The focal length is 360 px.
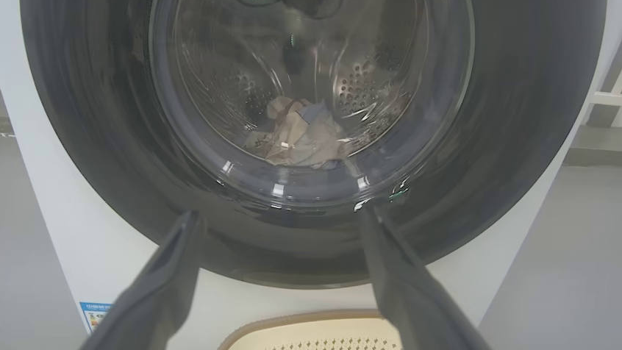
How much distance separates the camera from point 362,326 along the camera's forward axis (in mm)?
518

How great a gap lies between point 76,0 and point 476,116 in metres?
0.372

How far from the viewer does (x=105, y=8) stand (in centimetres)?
29.6

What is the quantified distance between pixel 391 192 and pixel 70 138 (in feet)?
1.097

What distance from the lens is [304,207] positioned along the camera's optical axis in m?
0.414

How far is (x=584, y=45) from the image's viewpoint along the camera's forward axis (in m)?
0.317

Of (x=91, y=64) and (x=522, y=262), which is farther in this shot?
(x=522, y=262)

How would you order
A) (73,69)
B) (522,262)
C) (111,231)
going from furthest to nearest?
(522,262)
(111,231)
(73,69)

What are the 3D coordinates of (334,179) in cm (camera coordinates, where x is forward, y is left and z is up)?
(43.4, -2.8, -0.6)

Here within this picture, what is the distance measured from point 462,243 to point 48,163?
466 mm

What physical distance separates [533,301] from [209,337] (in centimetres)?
66.5

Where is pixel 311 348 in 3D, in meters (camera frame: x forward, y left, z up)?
(0.518, 0.000, -0.252)

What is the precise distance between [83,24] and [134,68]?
5.4 cm

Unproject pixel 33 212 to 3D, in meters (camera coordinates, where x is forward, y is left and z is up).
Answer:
(0.840, 0.685, -0.094)

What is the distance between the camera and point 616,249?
37.52 inches

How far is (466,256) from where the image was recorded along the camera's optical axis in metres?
0.484

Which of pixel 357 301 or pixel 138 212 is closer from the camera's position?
pixel 138 212

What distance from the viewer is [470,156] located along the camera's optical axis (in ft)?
1.225

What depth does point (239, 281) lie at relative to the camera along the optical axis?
18.78 inches

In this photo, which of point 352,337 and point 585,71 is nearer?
point 585,71

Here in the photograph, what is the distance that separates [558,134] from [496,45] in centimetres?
10.9

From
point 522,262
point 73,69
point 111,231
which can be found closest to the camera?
point 73,69

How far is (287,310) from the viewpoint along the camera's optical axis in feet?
1.677
